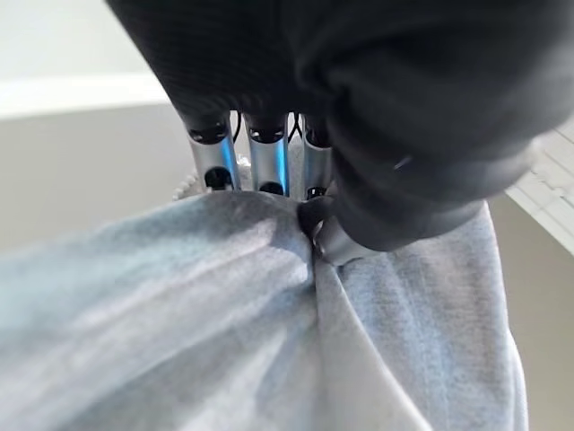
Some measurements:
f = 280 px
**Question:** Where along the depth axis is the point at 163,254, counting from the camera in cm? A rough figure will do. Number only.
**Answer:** 11

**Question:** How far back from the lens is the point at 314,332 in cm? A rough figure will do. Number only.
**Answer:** 11

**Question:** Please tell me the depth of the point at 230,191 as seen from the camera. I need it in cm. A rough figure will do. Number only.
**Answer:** 12

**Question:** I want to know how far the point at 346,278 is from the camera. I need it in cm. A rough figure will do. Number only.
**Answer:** 12

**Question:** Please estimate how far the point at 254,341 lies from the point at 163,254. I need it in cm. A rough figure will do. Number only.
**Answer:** 5

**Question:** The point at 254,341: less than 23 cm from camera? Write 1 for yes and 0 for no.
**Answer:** 1

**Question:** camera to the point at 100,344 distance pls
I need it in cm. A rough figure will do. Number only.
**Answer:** 9

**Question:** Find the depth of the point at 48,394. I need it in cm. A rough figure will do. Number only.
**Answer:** 9

